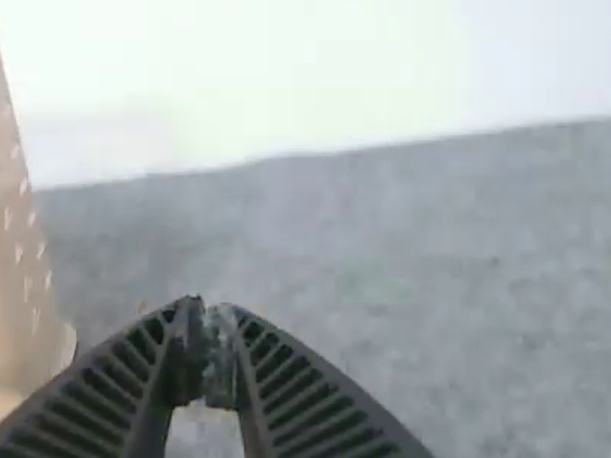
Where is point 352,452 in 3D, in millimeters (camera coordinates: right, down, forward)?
(6, 28, 88)

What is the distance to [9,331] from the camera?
265mm

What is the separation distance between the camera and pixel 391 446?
0.090 m

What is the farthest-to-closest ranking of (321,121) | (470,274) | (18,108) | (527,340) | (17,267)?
(321,121)
(18,108)
(470,274)
(527,340)
(17,267)

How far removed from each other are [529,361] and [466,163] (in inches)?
6.07

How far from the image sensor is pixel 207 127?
457 millimetres

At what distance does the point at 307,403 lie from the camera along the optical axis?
9.8 cm

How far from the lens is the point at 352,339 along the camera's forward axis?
30.5 centimetres

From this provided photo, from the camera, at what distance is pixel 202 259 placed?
351 mm

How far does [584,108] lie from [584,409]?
29.5 cm

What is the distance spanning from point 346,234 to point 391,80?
0.154 meters

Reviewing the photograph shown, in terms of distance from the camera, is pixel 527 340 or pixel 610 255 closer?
pixel 527 340

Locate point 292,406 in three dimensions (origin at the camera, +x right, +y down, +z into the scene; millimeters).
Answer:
(-2, 24, 96)

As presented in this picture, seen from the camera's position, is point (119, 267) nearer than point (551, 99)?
Yes

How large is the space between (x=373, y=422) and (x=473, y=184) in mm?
323

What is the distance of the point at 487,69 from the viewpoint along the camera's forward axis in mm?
480

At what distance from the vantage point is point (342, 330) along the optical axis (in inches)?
12.18

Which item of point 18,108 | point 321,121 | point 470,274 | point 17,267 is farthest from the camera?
point 321,121

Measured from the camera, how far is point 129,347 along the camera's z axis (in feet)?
0.354

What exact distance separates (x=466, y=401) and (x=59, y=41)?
0.313 m

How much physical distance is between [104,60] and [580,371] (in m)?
0.320

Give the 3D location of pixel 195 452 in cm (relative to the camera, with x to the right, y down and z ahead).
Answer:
(-4.2, 8.5, 26.1)
